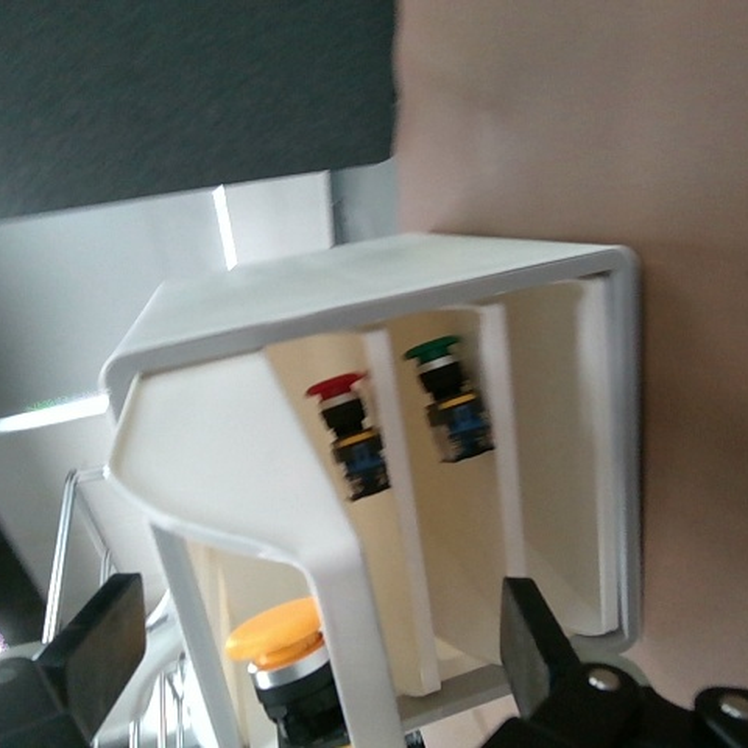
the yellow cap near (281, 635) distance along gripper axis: 16 cm
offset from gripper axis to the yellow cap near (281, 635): left 3 cm, down 9 cm
